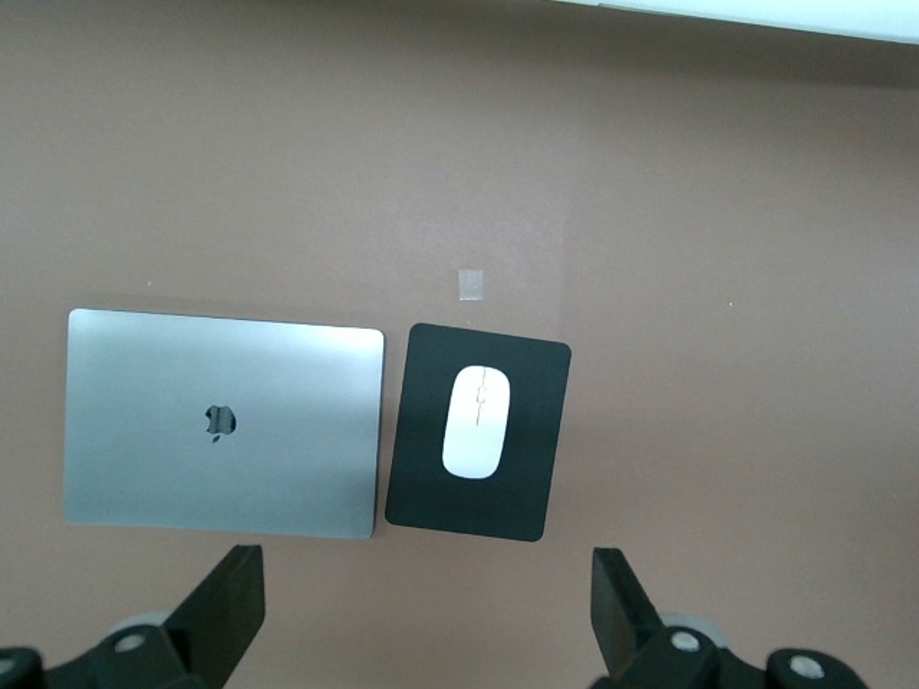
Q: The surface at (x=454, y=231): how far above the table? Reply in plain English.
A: Its height is 0.0 cm.
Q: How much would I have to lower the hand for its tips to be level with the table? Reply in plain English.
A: The drop is 39.6 cm.
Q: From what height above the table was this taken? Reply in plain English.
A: It's 55.6 cm up.
